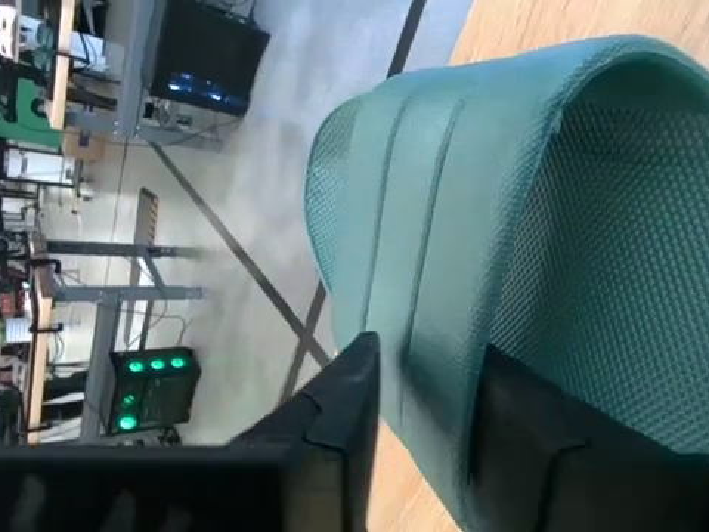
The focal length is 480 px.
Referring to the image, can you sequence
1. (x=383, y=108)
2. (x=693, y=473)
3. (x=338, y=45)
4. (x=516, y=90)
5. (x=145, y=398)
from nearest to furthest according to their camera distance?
1. (x=693, y=473)
2. (x=516, y=90)
3. (x=383, y=108)
4. (x=338, y=45)
5. (x=145, y=398)

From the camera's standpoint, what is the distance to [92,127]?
260.7cm

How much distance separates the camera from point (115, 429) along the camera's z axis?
3.009m

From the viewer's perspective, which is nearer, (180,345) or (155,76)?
(155,76)

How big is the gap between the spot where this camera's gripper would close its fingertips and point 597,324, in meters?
0.049

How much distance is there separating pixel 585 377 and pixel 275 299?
2.300 meters

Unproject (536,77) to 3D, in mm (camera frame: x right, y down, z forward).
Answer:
(33, -34, 85)

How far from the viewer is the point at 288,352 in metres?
2.266

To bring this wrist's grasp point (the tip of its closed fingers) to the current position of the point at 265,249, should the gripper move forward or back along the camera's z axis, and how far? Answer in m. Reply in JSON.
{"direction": "forward", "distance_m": 2.355}

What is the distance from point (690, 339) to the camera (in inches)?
4.26

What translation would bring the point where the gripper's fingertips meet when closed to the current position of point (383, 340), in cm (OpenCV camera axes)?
(-0.8, -0.2, 0.8)

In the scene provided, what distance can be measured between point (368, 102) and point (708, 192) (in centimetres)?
8.6

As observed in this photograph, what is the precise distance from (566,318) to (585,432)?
69mm

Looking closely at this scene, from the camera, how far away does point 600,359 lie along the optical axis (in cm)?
11.9

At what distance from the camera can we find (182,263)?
3376 millimetres

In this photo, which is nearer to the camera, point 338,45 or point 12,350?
point 338,45

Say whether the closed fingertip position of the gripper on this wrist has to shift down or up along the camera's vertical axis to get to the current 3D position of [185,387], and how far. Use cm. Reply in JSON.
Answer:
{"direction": "down", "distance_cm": 76.6}

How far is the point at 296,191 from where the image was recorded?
2.245 meters

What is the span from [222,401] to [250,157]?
4.633ft

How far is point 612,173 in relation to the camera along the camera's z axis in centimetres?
11.5

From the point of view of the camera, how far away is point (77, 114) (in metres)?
2.553

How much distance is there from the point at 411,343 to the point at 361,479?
1.57 inches

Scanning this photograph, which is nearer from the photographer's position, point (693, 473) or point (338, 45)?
point (693, 473)

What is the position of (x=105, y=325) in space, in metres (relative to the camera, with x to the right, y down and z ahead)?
(-1.500, 0.362, 2.942)

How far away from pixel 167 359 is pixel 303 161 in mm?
1693

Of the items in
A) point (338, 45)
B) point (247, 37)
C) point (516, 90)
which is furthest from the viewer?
point (247, 37)

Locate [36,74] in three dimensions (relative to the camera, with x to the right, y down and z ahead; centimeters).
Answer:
(-167.3, -100.8, 258.4)
